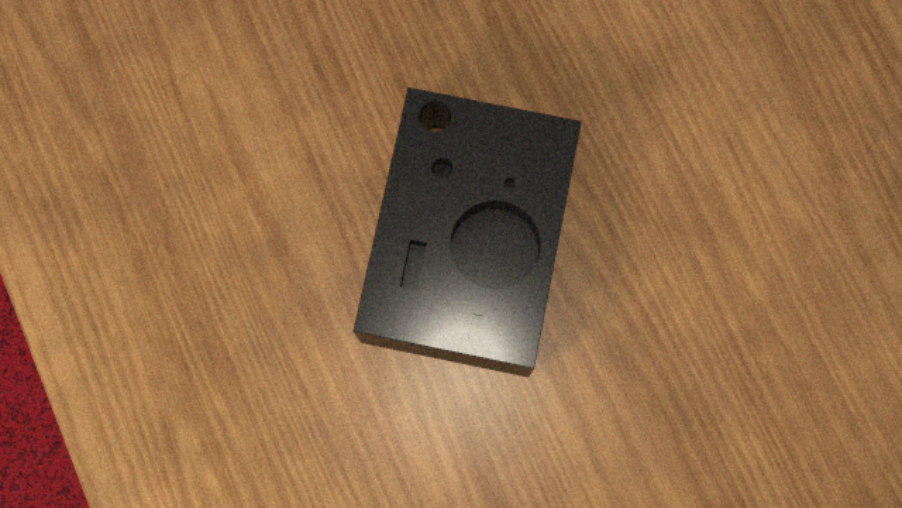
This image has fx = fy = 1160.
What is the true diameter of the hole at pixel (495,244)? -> 5.3 centimeters
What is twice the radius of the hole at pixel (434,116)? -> 1.9 centimeters
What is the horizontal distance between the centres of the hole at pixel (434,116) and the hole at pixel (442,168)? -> 3.3 centimeters
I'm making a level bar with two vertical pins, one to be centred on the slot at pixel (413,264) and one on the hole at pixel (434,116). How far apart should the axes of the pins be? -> 9.1 centimeters
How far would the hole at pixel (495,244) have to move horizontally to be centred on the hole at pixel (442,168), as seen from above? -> 5.6 centimeters
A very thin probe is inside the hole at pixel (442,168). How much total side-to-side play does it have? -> 1.3 centimeters
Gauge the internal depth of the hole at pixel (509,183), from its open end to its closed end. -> 0.8 centimeters
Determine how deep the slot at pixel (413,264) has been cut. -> 1.3 centimeters
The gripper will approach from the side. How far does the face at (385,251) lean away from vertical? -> 90°
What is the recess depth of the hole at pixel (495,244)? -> 2.2 centimeters
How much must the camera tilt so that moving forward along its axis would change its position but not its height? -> 79°
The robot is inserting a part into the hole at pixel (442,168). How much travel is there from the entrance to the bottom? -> 1.3 centimeters
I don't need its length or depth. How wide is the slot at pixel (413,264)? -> 1.0 centimeters
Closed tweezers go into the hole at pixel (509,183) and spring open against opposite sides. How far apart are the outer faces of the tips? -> 0.7 centimeters
